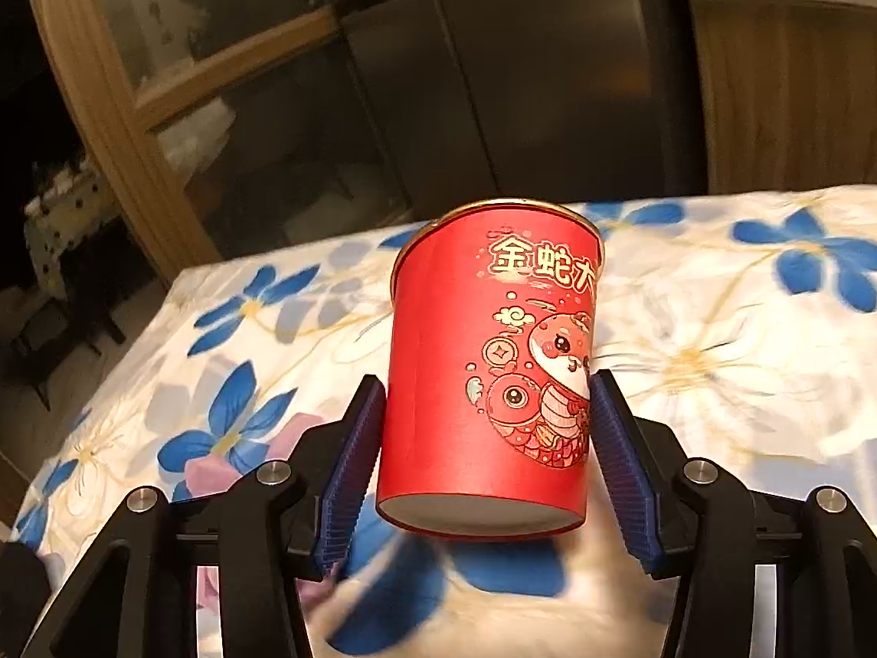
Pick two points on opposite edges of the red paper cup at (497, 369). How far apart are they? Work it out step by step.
Physical size ≈ 5.2 cm
Opposite edges: (389, 362), (591, 376)
Size in the image = sqrt((591 - 389)^2 + (376 - 362)^2) = 202 px
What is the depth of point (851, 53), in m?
0.445
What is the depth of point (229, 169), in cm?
91.0
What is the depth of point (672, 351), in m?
0.172
